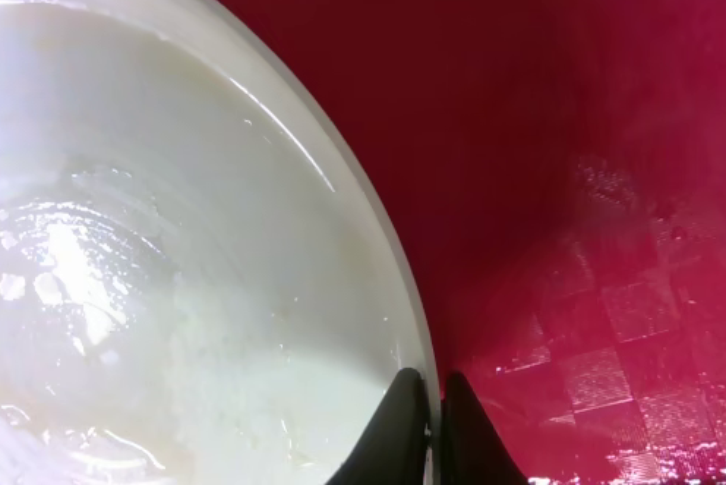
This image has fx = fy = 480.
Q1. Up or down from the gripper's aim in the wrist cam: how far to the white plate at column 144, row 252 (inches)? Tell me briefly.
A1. Target offset 0.8 in up.

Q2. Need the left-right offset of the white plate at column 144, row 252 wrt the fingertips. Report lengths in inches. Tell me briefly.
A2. Approximately 2.6 in left.

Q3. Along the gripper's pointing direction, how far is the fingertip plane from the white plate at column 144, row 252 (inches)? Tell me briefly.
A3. 0.9 in more.

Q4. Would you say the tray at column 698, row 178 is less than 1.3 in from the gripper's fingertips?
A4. No.

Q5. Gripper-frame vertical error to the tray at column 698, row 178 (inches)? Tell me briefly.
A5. It's 1.7 in up in the gripper's frame.

